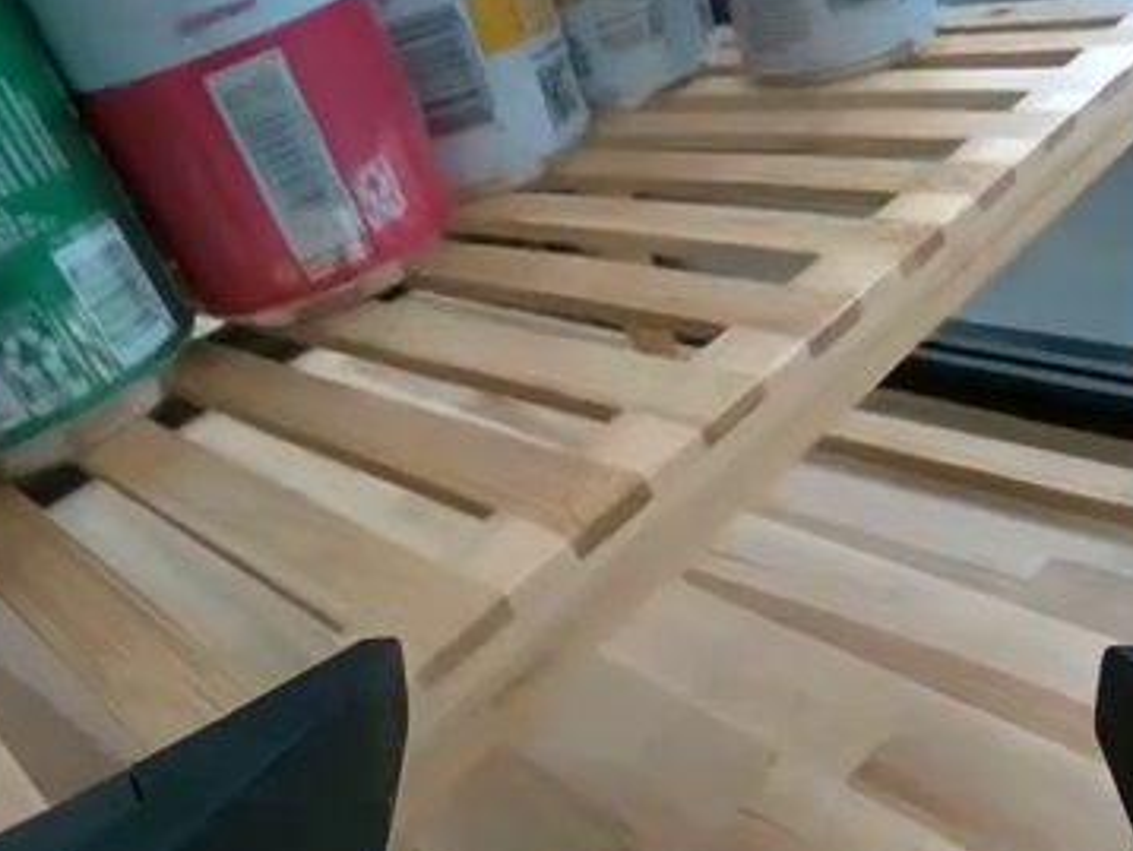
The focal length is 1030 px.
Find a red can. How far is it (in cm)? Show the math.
Position in the image: (213, 33)
Edge pixels: (109, 152), (372, 6)
Span in pixels = √((372 - 109)² + (152 - 6)²) = 301 px
Actual span ≈ 6.1 cm
Depth = focal length · actual span / span in pixels = 1030 · 6.1 / 301 = 20.9 cm
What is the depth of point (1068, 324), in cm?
205.1
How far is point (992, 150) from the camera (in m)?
0.209
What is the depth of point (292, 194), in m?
0.211
